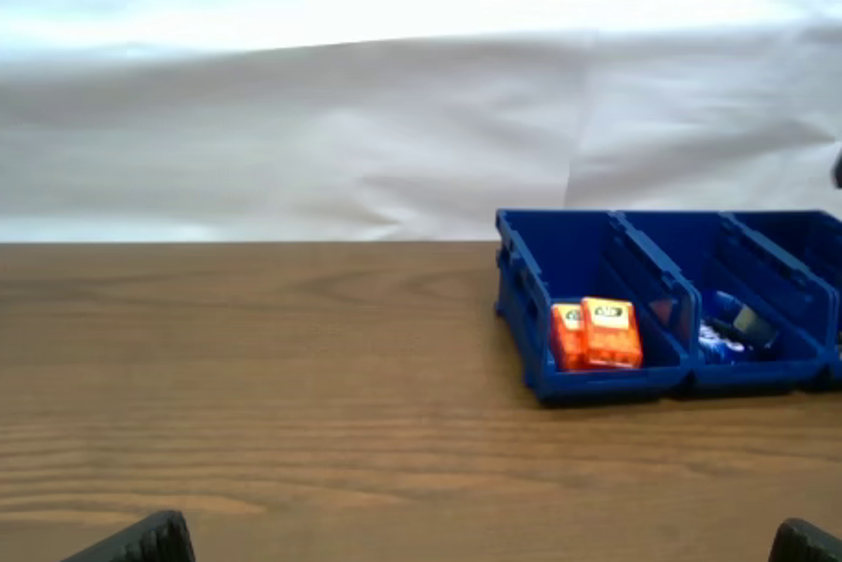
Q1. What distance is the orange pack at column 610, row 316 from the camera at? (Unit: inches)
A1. 16.0 inches.

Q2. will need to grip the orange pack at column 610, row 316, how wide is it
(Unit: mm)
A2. 35 millimeters.

